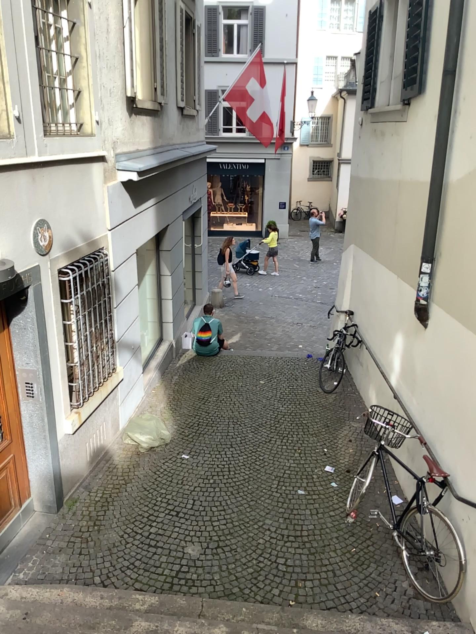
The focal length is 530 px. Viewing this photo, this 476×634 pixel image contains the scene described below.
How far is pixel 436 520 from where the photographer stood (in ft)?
13.7

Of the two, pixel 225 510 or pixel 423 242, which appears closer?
pixel 423 242

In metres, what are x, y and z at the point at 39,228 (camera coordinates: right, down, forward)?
(-1.48, -0.62, 3.94)

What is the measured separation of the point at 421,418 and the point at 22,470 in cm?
350

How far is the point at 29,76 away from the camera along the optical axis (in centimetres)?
371

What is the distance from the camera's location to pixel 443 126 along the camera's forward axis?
4.24 metres

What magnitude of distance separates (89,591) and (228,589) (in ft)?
3.30

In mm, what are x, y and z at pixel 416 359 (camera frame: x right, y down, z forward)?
(1639, 449, 4805)

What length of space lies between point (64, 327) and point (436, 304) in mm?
3236

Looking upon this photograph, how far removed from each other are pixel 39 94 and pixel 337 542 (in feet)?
15.1

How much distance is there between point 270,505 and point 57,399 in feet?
7.25

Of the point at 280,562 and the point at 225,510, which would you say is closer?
the point at 280,562

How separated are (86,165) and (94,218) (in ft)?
1.61

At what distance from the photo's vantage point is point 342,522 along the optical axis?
4.78 metres

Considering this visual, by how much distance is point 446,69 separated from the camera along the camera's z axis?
4195mm

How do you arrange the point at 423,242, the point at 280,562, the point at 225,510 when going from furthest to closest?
the point at 225,510, the point at 423,242, the point at 280,562

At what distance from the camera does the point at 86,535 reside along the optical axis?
455 centimetres

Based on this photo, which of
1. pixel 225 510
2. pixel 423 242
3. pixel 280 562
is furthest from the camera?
pixel 225 510

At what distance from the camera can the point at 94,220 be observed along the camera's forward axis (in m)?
4.95

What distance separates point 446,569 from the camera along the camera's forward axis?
3.95 metres

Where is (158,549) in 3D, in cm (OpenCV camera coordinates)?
(-65, 200, 438)

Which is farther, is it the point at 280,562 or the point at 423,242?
the point at 423,242

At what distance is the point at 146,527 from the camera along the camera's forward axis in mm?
4664
